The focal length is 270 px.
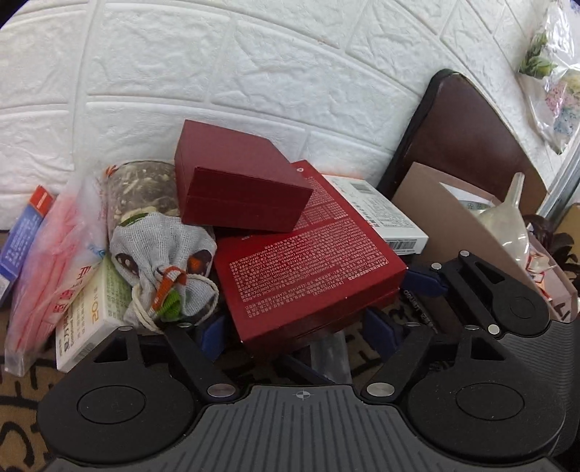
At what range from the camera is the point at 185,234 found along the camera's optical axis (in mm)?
124

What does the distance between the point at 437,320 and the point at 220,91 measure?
0.970ft

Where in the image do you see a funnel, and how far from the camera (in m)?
(508, 214), 0.224 m

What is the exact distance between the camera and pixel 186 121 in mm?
162

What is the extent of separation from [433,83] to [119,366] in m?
0.344

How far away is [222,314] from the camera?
130 millimetres

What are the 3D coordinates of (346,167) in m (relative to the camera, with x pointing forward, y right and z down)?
(0.284, 0.049, -0.087)

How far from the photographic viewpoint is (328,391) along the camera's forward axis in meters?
0.061

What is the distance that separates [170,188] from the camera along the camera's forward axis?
0.143m

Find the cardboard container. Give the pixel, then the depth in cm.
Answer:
(446,218), 25.1 cm

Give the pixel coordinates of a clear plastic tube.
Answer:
(332, 354)

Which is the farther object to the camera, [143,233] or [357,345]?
[357,345]

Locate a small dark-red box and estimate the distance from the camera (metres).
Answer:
[239, 189], 0.132 metres

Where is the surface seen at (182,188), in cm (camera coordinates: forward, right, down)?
(13.2, -6.4, -3.1)

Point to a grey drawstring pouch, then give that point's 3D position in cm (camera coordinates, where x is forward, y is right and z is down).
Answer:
[163,247], at (11.4, -6.4, 0.0)

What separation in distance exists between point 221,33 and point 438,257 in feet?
0.931

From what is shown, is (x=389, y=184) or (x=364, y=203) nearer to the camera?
(x=364, y=203)

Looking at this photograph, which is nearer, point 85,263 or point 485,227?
point 85,263

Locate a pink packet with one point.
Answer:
[54, 261]

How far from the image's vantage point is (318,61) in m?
0.187

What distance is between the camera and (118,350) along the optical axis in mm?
77

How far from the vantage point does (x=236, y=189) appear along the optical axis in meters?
0.131

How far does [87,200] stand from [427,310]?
1.015 ft
